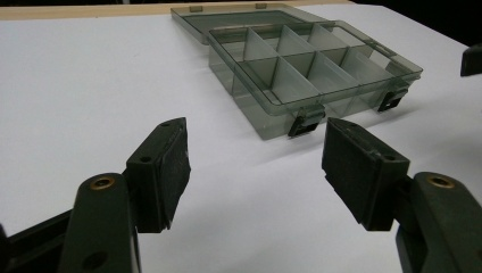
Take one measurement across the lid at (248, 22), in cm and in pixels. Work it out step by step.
True size ≈ 22.0 cm
Endpoints: (181, 25), (326, 20)
Size in the image = √((326 − 181)² + (25 − 20)²) = 145 px
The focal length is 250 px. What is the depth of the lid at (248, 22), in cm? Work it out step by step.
Depth = focal length × true size ÷ size in the image = 250 × 22.0 ÷ 145 = 37.9 cm
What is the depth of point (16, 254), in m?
0.060
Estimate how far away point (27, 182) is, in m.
0.161
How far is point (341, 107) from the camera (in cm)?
23.4
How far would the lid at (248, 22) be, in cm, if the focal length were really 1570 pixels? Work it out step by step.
Depth = focal length × true size ÷ size in the image = 1570 × 22.0 ÷ 145 = 238.2 cm
